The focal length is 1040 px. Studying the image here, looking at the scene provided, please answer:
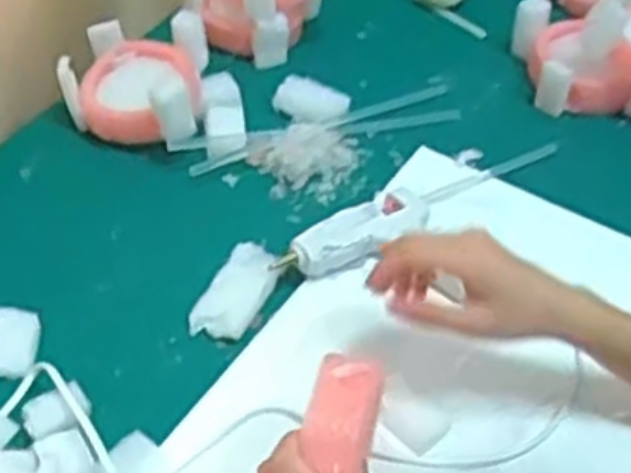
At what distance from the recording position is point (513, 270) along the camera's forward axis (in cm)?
63.9

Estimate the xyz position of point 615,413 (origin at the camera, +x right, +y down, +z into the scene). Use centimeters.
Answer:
(20.1, 11.9, 70.4)

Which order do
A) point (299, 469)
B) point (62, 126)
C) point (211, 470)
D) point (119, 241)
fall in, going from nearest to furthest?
point (299, 469)
point (211, 470)
point (119, 241)
point (62, 126)

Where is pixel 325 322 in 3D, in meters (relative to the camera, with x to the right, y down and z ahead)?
(0.007, 0.057, 0.694)

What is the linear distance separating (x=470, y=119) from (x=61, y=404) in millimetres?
484

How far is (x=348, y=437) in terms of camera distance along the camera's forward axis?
0.554m

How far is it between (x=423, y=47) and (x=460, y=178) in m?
0.217

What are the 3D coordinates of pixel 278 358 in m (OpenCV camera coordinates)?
(-0.025, 0.081, 0.685)

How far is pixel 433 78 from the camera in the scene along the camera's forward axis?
998 millimetres

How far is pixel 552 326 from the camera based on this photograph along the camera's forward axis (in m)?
0.641

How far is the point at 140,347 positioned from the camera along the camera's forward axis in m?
0.719

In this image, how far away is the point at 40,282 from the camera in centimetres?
74.1

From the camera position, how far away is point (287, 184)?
2.797 ft

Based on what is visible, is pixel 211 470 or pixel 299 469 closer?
pixel 299 469

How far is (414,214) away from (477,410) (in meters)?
0.169

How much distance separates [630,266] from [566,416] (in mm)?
189

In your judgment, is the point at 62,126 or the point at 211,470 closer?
the point at 211,470

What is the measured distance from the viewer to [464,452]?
66.9 centimetres

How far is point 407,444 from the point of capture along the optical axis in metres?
0.666

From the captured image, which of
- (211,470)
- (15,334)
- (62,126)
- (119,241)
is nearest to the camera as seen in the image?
(211,470)

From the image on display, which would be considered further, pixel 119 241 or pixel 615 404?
pixel 119 241

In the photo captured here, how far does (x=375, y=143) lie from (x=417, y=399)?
291 millimetres

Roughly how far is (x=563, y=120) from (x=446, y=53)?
13.4cm
